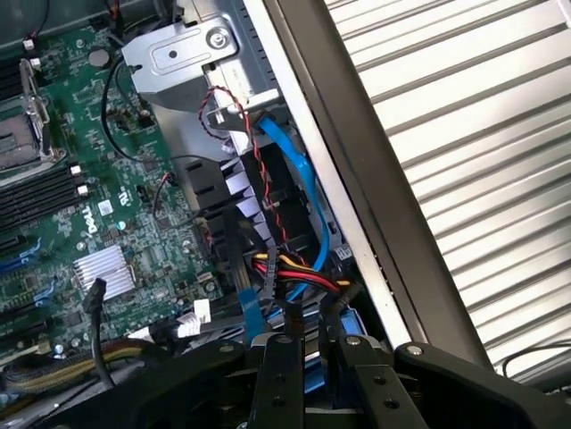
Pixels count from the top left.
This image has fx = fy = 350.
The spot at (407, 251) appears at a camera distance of 0.189 metres.
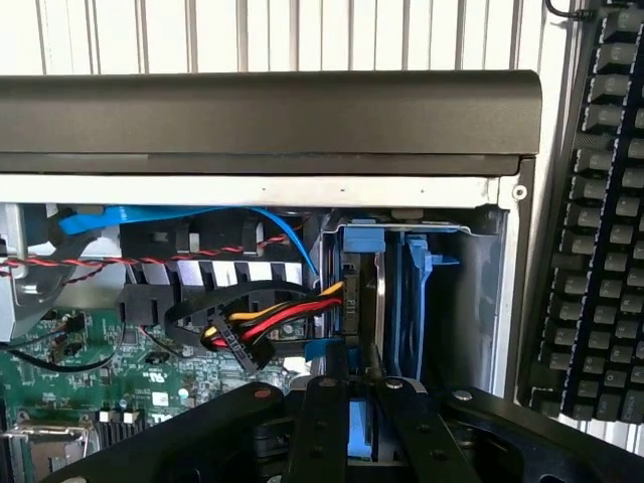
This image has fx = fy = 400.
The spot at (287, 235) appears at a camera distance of 0.211 metres.
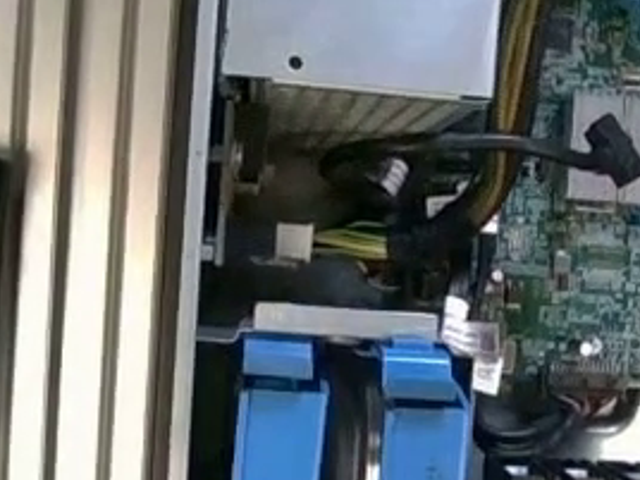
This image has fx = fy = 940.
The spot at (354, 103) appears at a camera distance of 0.235 metres.
